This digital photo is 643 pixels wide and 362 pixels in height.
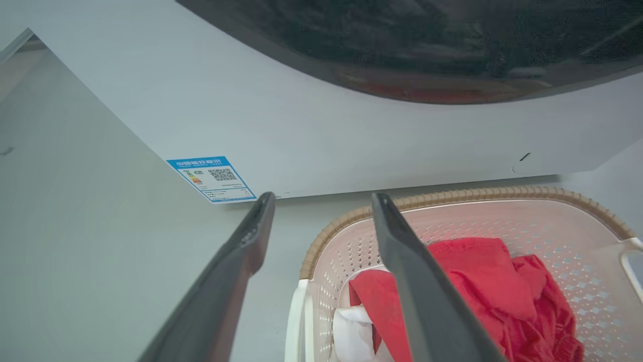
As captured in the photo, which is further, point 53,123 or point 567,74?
point 53,123

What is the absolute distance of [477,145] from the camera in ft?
0.951

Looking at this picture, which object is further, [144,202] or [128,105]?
[144,202]

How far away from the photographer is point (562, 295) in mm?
252

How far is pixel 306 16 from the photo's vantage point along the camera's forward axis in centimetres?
13.4

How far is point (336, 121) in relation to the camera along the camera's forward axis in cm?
24.8

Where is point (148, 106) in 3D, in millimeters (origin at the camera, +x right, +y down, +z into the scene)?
(-162, -80, 223)

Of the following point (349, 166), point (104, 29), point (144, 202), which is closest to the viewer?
point (104, 29)

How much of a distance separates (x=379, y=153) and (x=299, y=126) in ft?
0.342

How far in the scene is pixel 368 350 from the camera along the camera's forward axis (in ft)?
0.736

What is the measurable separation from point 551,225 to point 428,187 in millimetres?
169

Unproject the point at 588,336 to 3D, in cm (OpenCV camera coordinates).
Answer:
(26.5, 14.4, 22.3)

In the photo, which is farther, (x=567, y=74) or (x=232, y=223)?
(x=232, y=223)

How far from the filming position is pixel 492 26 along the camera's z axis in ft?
0.454

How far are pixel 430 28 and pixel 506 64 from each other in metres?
0.063

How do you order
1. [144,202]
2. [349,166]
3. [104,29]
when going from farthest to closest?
[144,202]
[349,166]
[104,29]

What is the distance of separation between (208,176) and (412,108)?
26.6 centimetres

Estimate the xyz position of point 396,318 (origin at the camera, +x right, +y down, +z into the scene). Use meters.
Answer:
(0.070, 0.119, 0.228)

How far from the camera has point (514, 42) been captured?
14.6 cm

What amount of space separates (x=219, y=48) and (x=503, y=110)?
0.267 meters

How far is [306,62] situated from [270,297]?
0.298 m

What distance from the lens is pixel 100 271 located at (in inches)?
14.19

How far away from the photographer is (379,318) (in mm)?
233
